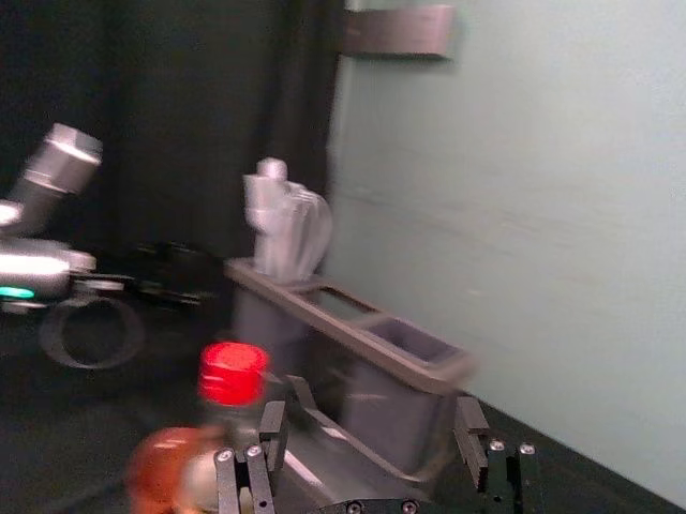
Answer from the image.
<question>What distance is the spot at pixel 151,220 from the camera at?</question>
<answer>~90.5cm</answer>
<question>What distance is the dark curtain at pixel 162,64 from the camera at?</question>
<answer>~80.3cm</answer>
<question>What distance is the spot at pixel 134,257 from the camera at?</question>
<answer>~47.5cm</answer>
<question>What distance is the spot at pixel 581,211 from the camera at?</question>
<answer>~71.6cm</answer>
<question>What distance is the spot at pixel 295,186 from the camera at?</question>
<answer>~41.6cm</answer>
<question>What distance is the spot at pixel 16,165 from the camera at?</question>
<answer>~71.2cm</answer>
